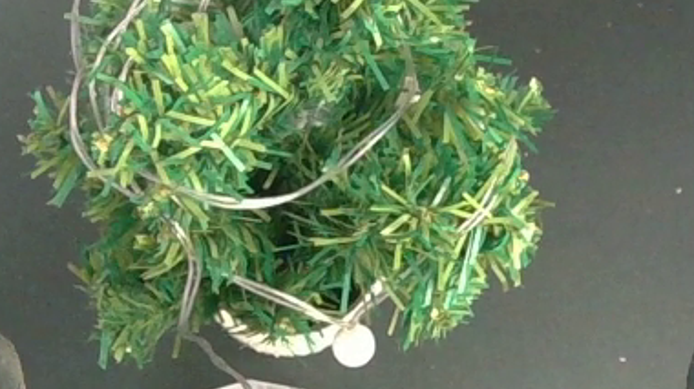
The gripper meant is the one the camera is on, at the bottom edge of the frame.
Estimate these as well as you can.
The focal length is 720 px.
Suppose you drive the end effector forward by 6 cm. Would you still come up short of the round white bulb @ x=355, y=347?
Yes

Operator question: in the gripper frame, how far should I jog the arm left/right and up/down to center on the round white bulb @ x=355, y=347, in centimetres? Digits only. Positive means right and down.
-0.3, 11.4

